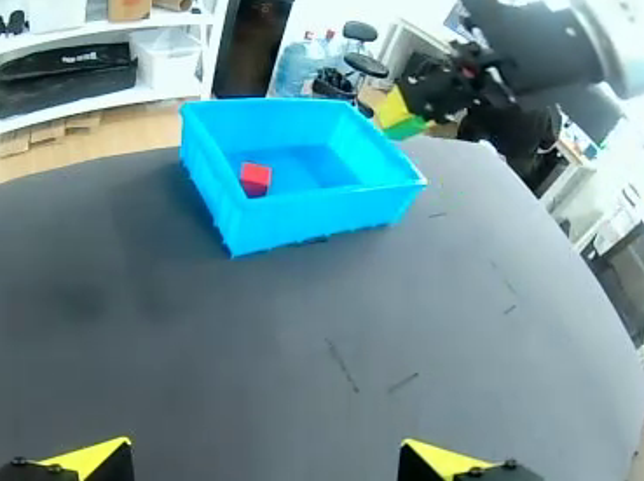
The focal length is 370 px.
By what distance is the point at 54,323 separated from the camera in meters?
0.22

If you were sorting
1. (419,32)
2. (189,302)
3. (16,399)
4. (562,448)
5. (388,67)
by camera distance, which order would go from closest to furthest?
1. (16,399)
2. (189,302)
3. (562,448)
4. (419,32)
5. (388,67)

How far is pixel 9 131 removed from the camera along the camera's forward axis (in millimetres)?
1221

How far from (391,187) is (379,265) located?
0.272 ft

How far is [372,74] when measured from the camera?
210.5 centimetres

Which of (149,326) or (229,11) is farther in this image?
(229,11)

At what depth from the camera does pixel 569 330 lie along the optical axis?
0.47m

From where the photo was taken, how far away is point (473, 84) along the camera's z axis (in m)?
0.23

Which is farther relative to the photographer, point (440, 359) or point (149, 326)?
point (440, 359)

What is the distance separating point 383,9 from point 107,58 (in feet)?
5.91

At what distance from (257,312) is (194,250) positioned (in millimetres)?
83

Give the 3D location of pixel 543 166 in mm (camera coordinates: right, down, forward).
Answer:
(1225, -461, 1742)

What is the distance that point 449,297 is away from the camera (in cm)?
39.5

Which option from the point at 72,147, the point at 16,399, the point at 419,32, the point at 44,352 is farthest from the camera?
the point at 419,32

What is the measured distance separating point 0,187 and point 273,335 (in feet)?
1.11

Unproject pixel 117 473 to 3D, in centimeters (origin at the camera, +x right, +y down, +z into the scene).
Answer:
(-5.6, 6.4, 7.6)

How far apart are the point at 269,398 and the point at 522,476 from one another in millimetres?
212

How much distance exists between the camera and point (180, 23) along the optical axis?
1.34 m

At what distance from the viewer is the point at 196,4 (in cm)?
142.7

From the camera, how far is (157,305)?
0.27 metres

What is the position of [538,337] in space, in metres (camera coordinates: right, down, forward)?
(0.294, 0.111, 0.419)

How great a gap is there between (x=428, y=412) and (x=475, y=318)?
0.14 m

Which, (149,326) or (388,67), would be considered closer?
(149,326)
